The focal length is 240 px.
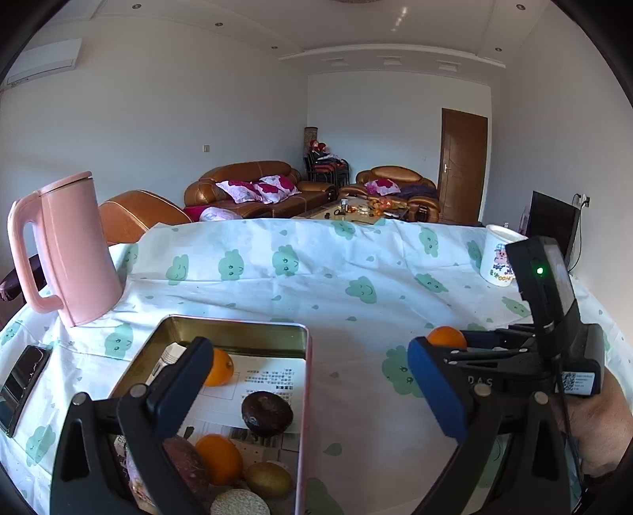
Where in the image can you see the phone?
(22, 382)

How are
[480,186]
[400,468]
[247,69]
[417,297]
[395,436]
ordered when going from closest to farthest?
[400,468] < [395,436] < [417,297] < [247,69] < [480,186]

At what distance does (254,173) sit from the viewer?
294.9cm

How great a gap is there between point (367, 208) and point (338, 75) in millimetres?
3505

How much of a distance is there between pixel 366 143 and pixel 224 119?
2590 millimetres

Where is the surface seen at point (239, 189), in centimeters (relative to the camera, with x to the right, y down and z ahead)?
(-73.1, -84.1, 232.8)

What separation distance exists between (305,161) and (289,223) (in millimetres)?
4226

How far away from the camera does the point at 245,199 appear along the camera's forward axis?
2.313 metres

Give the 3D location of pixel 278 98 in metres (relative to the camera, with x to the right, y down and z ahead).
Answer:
(-0.529, -2.921, 3.320)

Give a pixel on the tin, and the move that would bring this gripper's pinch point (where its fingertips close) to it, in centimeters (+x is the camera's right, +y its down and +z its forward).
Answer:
[237, 327], offset (-6.7, 1.8, 8.5)

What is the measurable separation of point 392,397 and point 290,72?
4.935 meters

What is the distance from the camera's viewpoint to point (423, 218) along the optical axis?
3070 millimetres

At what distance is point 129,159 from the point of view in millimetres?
1673

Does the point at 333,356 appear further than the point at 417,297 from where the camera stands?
No

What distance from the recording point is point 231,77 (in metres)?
2.369

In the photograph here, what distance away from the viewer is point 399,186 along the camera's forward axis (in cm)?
346.8

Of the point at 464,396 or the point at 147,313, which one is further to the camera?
the point at 147,313

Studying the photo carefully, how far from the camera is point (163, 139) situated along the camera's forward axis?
193.7cm

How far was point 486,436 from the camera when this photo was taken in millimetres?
41
